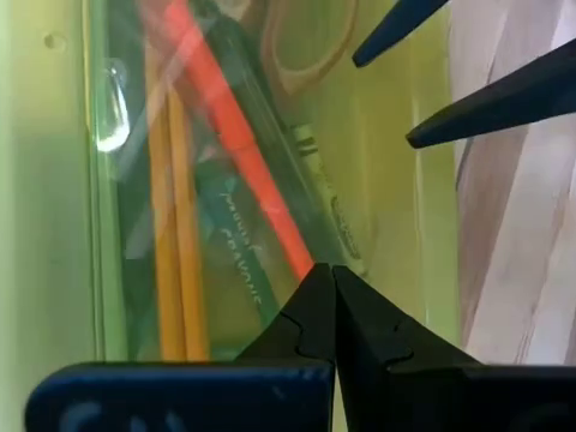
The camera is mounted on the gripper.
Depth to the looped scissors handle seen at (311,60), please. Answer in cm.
16.4
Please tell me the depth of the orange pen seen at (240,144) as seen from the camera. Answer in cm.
14.7
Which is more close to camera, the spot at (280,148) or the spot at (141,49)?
spot at (141,49)
